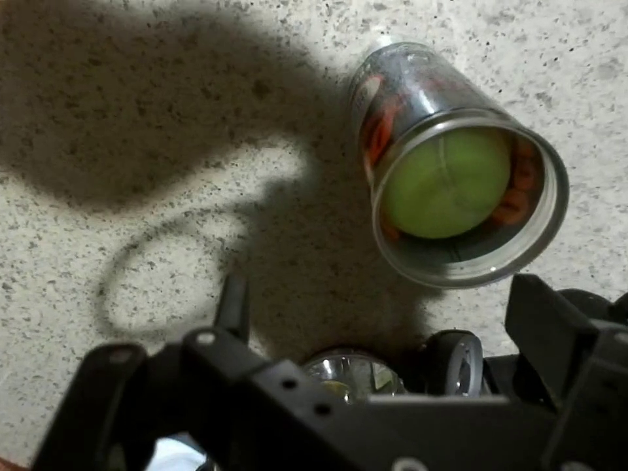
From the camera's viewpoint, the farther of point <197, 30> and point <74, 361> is point <74, 361>.
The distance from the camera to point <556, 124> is 16 inches.
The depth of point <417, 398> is 4 inches.
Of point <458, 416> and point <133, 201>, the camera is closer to point <458, 416>.
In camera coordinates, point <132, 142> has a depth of 16 inches.
